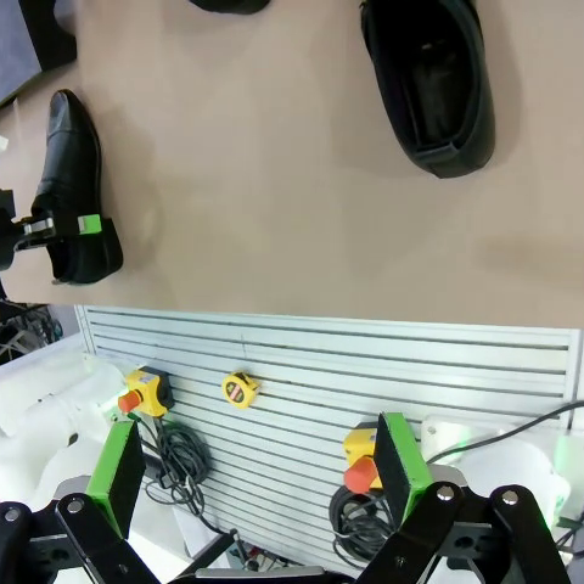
**Question:** I'm curious how wide the yellow tape measure is. Round it. Write numbers in words.
**Answer:** six centimetres

**Question:** How far off is the shoe near [426, 43] from whoever took this picture? Round it. Write numbers in words.
**Answer:** twenty-six centimetres

